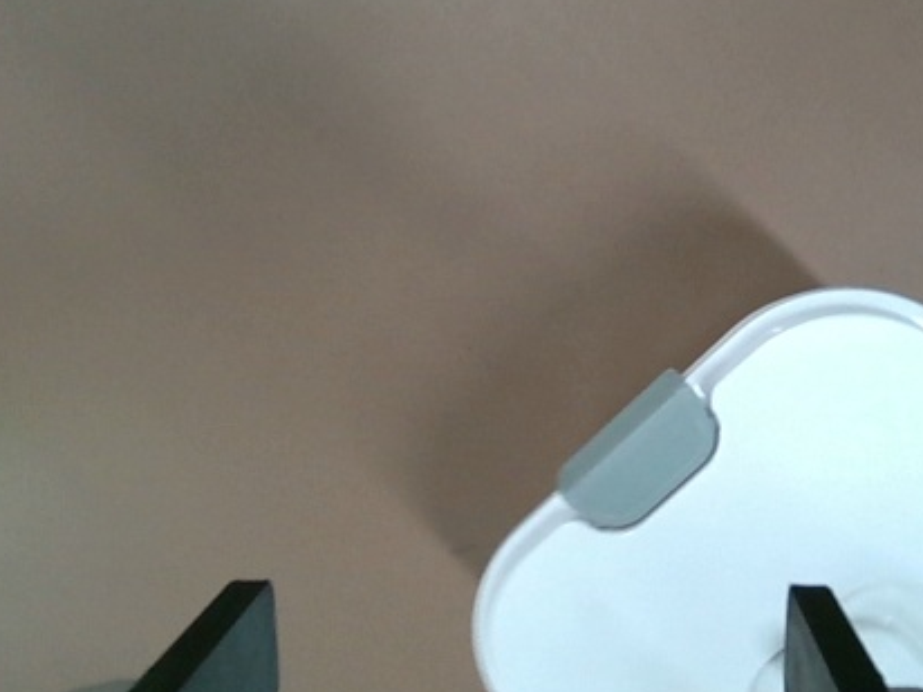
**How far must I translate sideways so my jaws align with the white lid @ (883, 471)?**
Right: 4.8 inches.

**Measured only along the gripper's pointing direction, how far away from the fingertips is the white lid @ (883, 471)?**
6.2 inches.

